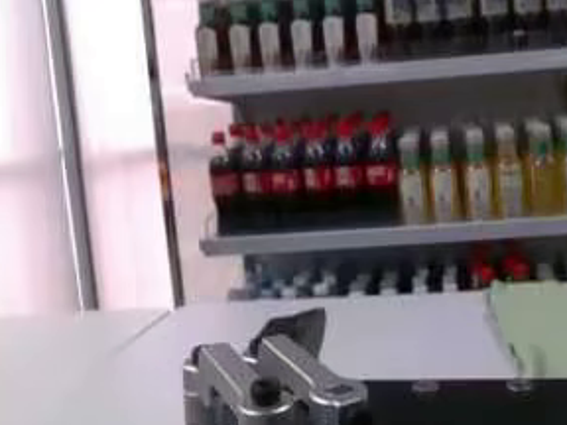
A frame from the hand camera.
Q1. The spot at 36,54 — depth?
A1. The spot at 36,54 sits 7.4 feet from the camera.

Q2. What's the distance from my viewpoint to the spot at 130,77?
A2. In camera coordinates, the spot at 130,77 has a depth of 7.2 feet.

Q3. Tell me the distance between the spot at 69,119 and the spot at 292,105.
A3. The distance separating the spot at 69,119 and the spot at 292,105 is roughly 2.8 feet.

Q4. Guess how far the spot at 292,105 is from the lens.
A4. The spot at 292,105 is at a depth of 5.8 feet.

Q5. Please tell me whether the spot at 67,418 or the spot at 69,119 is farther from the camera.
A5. Seen from the camera, of the spot at 67,418 and the spot at 69,119 the further one is the spot at 69,119.

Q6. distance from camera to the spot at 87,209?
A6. The depth of the spot at 87,209 is 7.6 feet.

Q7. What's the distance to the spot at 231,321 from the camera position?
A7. From the viewpoint of this photo, the spot at 231,321 is 2.4 feet away.

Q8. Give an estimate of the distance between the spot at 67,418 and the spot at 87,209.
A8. From the spot at 67,418 to the spot at 87,209 it is 6.0 feet.

